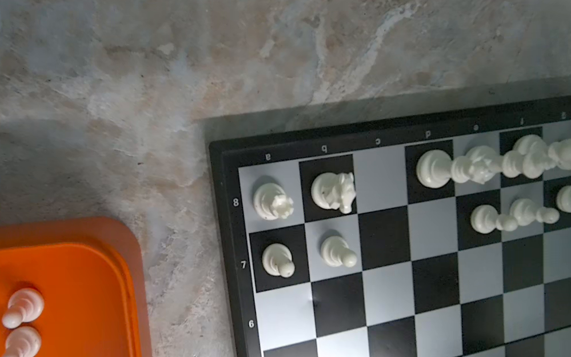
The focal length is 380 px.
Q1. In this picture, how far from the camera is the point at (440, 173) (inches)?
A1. 8.8

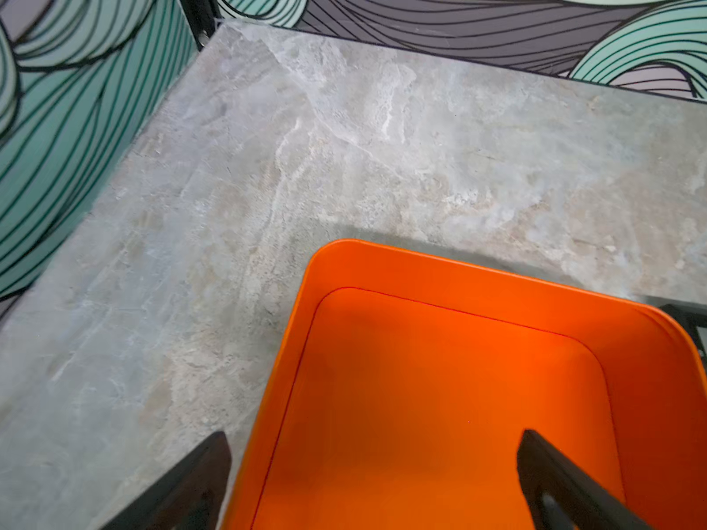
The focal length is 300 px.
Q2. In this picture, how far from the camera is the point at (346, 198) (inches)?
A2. 9.4

